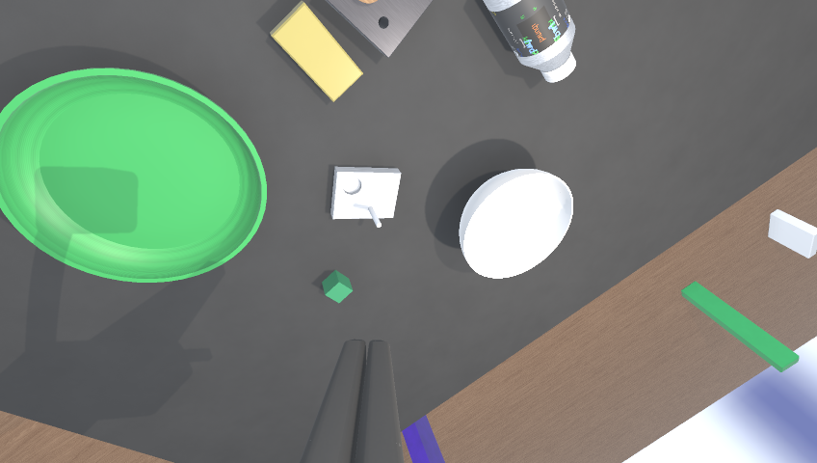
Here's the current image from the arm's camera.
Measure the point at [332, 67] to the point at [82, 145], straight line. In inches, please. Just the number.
7.9
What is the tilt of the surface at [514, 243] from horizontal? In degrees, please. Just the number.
53
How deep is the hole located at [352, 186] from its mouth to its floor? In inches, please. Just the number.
0.2
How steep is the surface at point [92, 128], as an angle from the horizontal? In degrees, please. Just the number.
0
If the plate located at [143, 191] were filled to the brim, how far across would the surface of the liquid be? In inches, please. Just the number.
7.0
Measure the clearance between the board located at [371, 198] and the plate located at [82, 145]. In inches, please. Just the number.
2.5
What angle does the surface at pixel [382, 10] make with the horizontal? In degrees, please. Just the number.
0
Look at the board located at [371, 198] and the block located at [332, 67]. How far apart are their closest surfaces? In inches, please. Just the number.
2.6
